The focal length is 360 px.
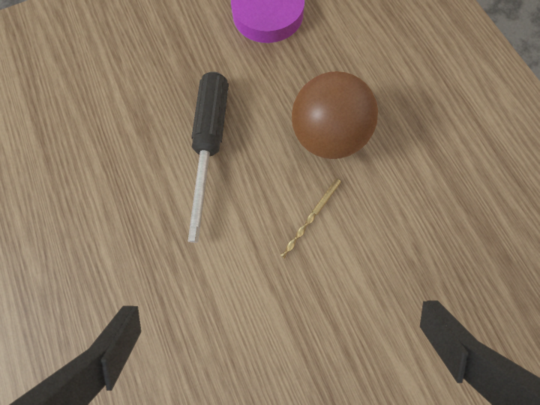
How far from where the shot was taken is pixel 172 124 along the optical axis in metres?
0.27

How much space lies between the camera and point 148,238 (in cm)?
24.9

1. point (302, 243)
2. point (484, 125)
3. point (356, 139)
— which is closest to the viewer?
point (356, 139)

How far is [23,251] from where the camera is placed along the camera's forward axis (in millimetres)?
248

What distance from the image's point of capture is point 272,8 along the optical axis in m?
0.29

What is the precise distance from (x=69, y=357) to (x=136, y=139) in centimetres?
15.5

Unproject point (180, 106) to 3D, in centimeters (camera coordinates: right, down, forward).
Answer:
(-6.9, -7.5, 27.8)

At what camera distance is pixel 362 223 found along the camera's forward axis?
0.25 metres

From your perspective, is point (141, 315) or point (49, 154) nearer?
point (141, 315)

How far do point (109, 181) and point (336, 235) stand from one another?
0.17 meters

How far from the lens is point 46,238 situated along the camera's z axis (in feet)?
0.82

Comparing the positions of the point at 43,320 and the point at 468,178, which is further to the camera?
the point at 468,178

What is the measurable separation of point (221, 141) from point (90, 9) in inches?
6.96

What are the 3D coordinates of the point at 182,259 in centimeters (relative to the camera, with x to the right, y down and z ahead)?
(-5.9, 3.9, 24.4)

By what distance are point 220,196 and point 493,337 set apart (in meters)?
0.20

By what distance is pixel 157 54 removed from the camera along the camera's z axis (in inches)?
11.53

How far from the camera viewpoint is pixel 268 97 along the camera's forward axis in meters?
0.28
